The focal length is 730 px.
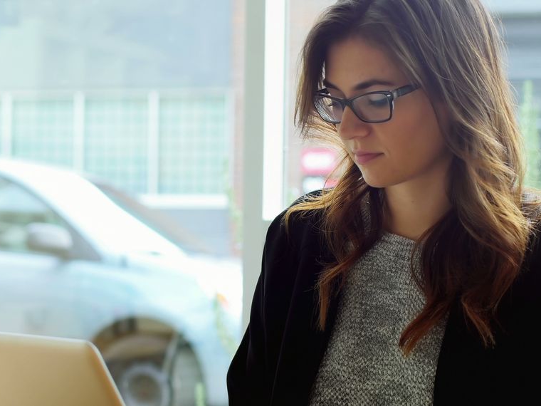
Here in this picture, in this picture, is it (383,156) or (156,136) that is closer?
(383,156)

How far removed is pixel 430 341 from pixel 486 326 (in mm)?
109

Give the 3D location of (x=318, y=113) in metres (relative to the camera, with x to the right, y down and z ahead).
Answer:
(0.09, -0.17, 1.39)

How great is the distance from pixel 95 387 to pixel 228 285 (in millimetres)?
1423

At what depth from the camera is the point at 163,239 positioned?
8.13ft

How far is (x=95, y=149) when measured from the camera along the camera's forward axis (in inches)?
100

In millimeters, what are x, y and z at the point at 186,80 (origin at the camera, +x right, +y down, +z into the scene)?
(-281, -410, 2459)

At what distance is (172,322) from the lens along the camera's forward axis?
2.49 metres

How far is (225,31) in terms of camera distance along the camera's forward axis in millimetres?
2385

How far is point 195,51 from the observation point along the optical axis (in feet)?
8.03

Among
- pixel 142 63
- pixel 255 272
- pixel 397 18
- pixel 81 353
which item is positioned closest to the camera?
pixel 81 353

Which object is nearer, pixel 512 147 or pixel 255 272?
pixel 512 147

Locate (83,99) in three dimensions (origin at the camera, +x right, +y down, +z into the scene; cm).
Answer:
(-64, -36, 253)

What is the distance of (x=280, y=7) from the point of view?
1970mm

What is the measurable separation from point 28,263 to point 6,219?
0.18 m

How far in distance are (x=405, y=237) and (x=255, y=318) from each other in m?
0.36

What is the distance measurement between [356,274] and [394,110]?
1.12ft

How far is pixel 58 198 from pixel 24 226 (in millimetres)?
152

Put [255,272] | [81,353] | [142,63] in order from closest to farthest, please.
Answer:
[81,353] < [255,272] < [142,63]

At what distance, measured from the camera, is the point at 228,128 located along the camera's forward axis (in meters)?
2.45

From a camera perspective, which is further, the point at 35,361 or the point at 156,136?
the point at 156,136

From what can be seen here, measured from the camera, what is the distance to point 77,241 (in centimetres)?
250

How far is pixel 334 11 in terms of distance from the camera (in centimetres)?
134
